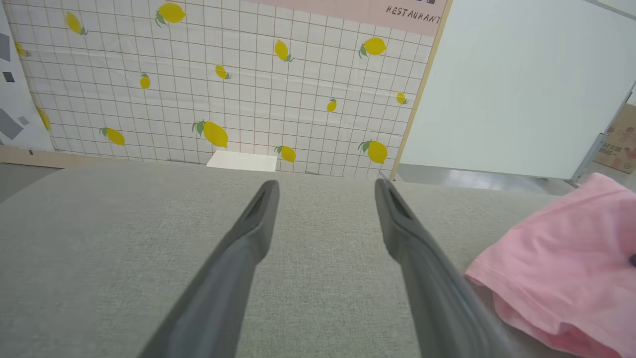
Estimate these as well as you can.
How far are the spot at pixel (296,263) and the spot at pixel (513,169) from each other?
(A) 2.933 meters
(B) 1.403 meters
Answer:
B
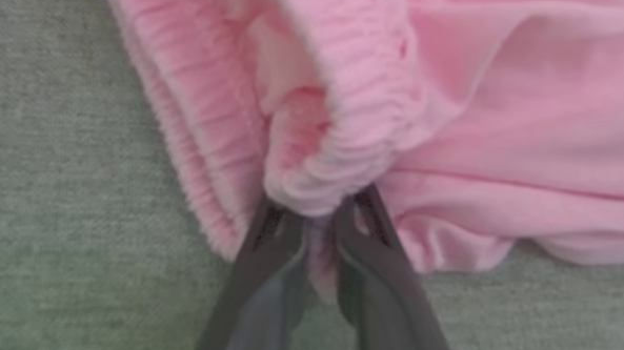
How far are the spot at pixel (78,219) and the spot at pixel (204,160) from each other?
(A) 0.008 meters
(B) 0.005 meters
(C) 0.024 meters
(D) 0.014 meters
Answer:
C
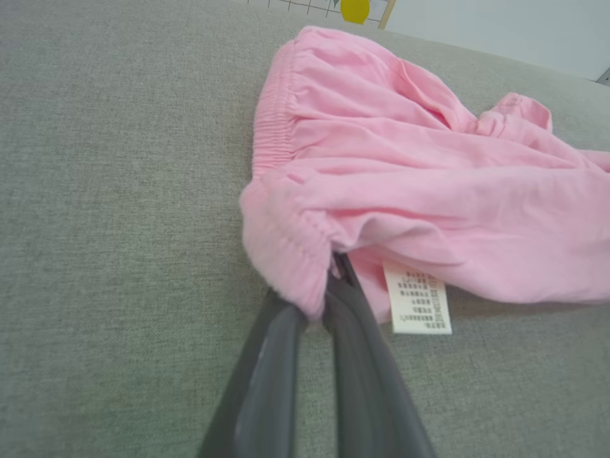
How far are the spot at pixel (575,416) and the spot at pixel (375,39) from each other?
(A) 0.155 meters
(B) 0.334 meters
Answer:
B
